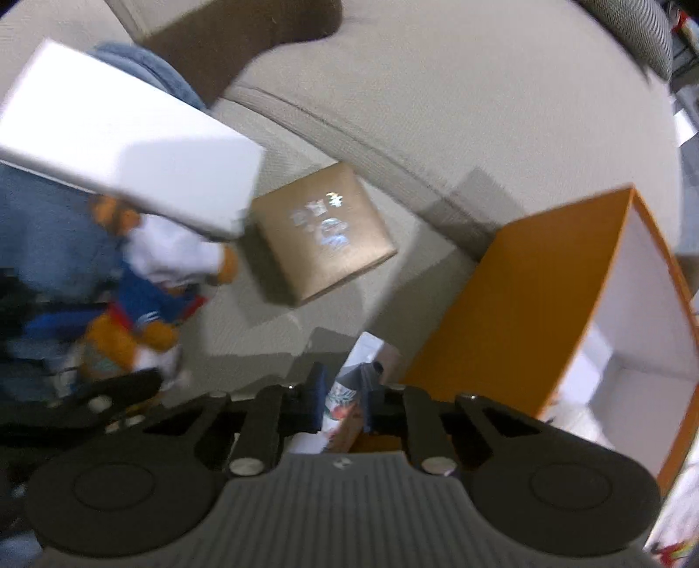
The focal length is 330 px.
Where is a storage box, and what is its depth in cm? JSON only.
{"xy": [321, 225], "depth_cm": 16.6}
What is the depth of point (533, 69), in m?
0.234
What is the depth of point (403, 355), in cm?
21.3
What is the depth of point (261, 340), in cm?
20.3
